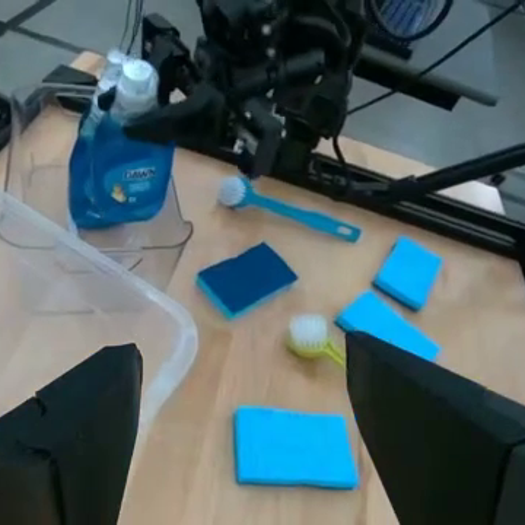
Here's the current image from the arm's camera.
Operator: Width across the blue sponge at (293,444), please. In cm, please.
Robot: 6.1
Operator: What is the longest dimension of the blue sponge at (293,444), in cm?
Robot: 10.3
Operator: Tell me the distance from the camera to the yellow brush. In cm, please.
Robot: 47.1
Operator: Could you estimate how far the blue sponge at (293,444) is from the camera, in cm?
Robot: 40.9
